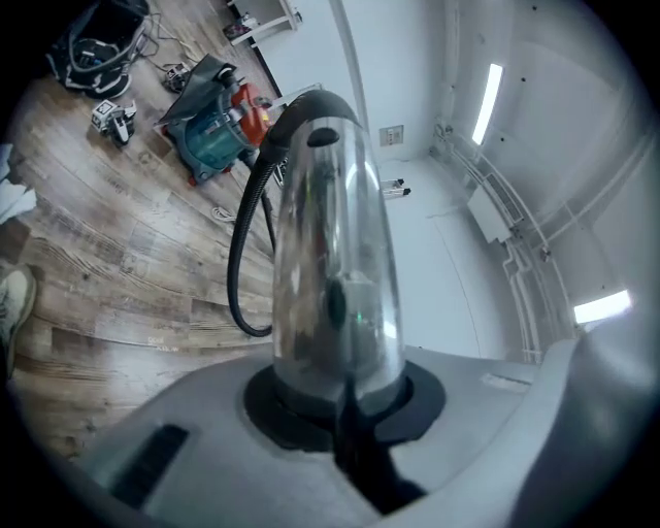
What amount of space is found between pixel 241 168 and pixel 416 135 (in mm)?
3576

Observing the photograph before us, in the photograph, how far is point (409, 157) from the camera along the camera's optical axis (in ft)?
10.172

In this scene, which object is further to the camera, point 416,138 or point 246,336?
point 416,138

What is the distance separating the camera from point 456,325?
184.5 centimetres

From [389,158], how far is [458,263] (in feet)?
8.911

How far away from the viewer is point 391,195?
2.797 meters

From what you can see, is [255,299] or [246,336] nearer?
[246,336]

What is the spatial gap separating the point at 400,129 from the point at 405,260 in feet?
8.839

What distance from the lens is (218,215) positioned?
689 millimetres

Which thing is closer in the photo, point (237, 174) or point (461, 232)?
point (237, 174)

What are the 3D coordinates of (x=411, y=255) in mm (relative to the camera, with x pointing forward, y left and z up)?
(2375, -1238, 107)

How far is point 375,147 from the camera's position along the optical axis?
2.884m

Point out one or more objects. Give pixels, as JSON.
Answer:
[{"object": "vacuum cleaner", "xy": [217, 124]}]

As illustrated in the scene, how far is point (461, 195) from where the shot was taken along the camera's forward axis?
2503 millimetres

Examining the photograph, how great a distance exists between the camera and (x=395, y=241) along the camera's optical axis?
8.285ft

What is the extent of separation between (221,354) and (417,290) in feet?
7.798

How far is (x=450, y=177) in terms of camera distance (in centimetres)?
270.2

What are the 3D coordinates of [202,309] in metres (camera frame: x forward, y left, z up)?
(0.519, 0.549, -0.200)
